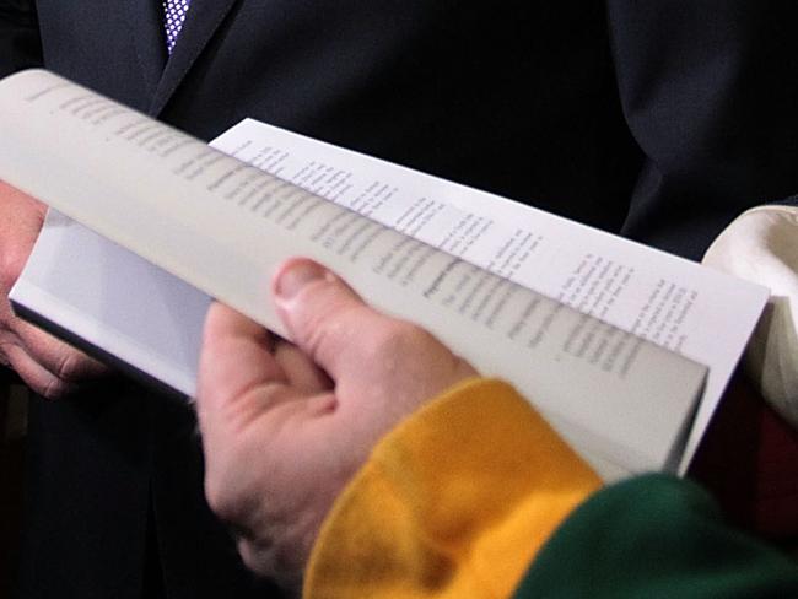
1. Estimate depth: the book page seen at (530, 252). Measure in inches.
Estimated at 24.2 in.
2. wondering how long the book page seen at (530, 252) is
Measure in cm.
Around 24.0 cm long.
